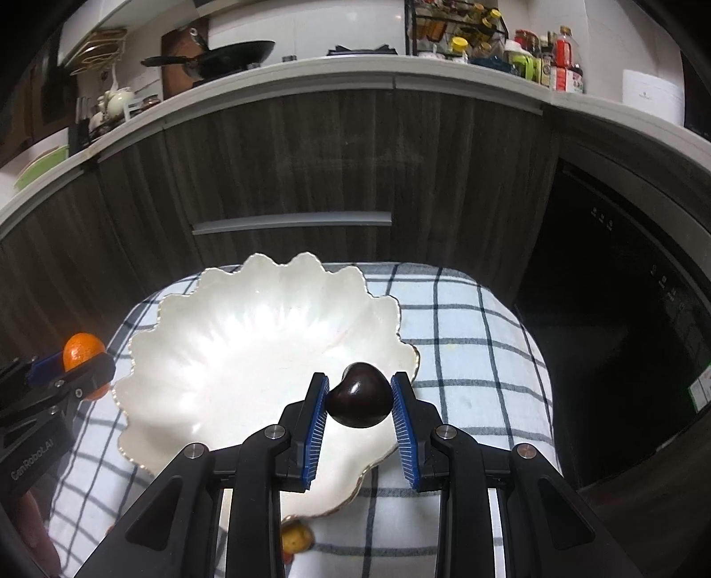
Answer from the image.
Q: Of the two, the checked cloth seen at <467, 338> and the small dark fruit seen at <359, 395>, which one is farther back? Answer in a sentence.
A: Ranking the checked cloth seen at <467, 338> and the small dark fruit seen at <359, 395> by depth, the farther comes out as the checked cloth.
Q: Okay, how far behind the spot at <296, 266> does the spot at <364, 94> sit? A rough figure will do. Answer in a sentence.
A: From the camera, the spot at <364, 94> is more distant than the spot at <296, 266> by 138 mm.
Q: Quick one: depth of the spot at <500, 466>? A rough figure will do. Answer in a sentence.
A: The camera's distance to the spot at <500, 466> comes out to 61 mm.
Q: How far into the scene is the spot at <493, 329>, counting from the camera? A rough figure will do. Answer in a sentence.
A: The spot at <493, 329> appears at a camera distance of 296 mm.
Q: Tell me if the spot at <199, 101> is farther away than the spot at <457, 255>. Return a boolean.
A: False
